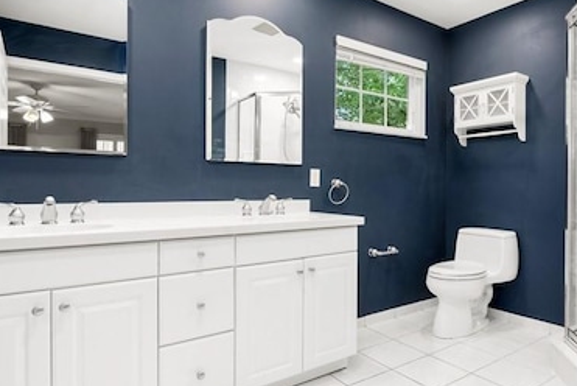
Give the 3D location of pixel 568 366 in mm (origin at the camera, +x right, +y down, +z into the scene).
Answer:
(1458, 906, 1952)

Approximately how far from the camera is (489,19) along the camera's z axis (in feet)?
10.3

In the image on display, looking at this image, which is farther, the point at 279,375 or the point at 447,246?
the point at 447,246

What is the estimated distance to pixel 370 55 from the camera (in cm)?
311

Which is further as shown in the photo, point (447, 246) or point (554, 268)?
point (447, 246)

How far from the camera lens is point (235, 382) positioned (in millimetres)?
1953

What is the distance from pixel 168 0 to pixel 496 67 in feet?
7.78

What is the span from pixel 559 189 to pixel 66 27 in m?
3.02

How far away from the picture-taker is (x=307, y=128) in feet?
9.29

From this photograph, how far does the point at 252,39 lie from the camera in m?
2.61

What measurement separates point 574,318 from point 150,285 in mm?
2274

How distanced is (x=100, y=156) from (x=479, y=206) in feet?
8.67

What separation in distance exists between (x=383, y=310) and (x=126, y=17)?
249 centimetres

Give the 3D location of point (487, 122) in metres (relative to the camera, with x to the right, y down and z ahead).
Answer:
(1.53, -0.54, 2.96)

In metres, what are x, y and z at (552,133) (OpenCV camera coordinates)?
(1.88, -0.43, 2.67)

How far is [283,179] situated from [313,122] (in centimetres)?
46

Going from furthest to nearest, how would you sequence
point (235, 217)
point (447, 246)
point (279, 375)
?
point (447, 246) → point (235, 217) → point (279, 375)

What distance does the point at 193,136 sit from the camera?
2450mm

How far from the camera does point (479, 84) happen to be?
9.85 ft

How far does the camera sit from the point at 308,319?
2.16 meters

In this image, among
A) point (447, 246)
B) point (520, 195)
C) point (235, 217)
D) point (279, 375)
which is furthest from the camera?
point (447, 246)

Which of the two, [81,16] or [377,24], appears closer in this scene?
[81,16]

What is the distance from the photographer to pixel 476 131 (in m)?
3.21
